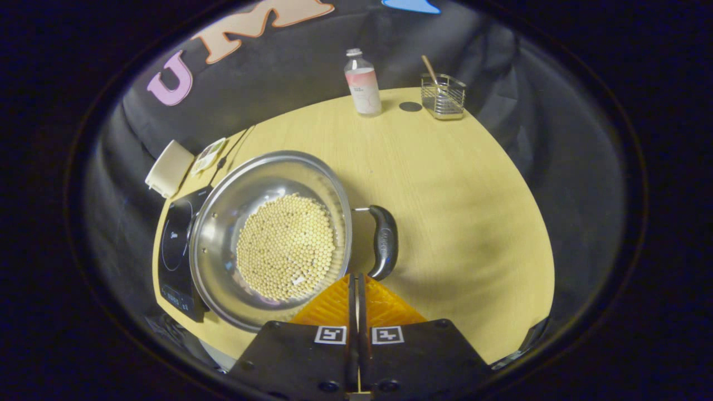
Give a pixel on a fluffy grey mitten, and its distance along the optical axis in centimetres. No fluffy grey mitten visible
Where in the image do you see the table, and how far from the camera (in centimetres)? (456, 194), 23.2 cm
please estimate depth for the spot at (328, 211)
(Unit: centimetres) Around 25.3 cm
